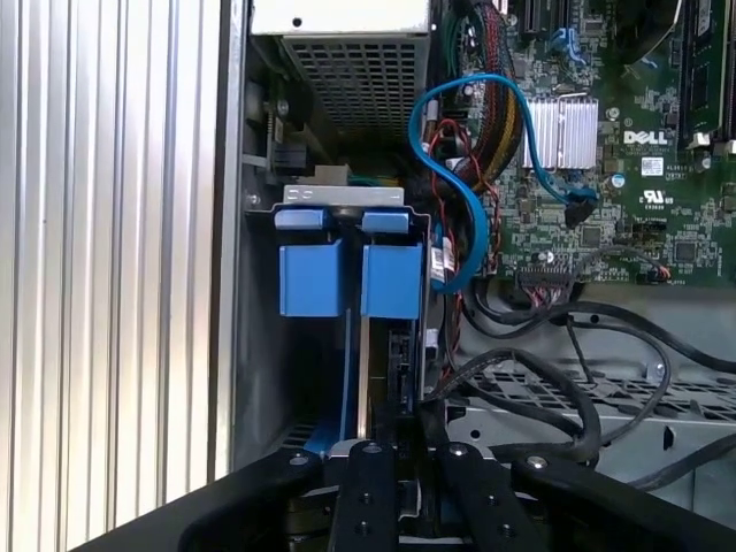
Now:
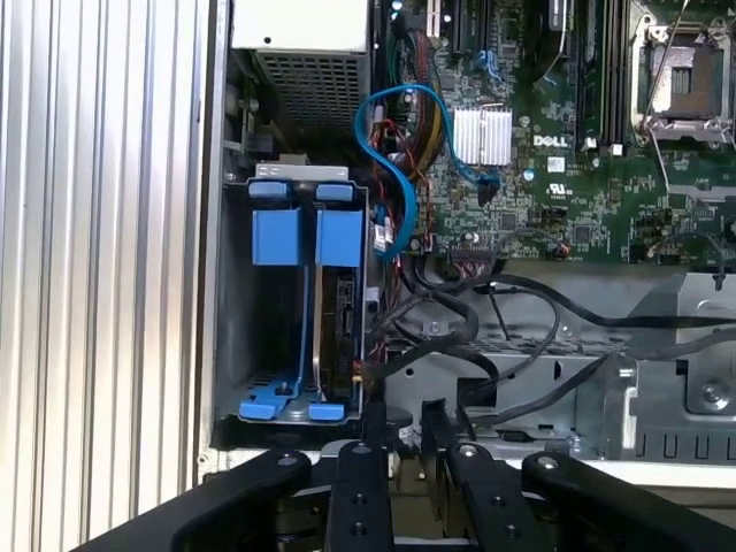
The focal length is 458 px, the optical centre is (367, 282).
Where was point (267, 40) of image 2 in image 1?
[296, 22]
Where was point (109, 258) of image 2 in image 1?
[131, 279]
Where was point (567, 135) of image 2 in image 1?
[667, 129]
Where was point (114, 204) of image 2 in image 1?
[136, 219]
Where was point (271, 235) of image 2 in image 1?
[304, 277]
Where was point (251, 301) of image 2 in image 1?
[282, 344]
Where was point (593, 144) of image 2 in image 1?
[706, 140]
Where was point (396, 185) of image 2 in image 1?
[458, 201]
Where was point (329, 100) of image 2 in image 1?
[376, 97]
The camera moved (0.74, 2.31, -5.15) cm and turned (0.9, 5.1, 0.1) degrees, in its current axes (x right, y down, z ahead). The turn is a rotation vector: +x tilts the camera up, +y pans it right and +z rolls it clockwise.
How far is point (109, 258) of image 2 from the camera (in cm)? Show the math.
Match in image 1: (131, 279)
Lens distortion: small
Corrected for the turn = (131, 279) rotated by (-0.9, -5.1, -0.1) degrees = (77, 287)
Parallax in x = 77 - 109 = -32 px
Pixels from centre = 77 - 367 = -290 px
Depth = (focal length × move right - pixels from centre × move ahead) / parallax = (458 × 0.74 - (-290) × (-5.15)) / (-32) = (338.92 - 1493.5) / (-32) = -1154.58 / (-32) = 36.1 cm
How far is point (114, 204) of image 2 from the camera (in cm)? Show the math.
Match in image 1: (136, 219)
Lens distortion: small
Corrected for the turn = (136, 219) rotated by (-0.9, -5.1, -0.1) degrees = (83, 224)
Parallax in x = 83 - 114 = -31 px
Pixels from centre = 83 - 367 = -284 px
Depth = (focal length × move right - pixels from centre × move ahead) / parallax = (458 × 0.74 - (-284) × (-5.15)) / (-31) = (338.92 - 1462.6) / (-31) = -1123.68 / (-31) = 36.2 cm
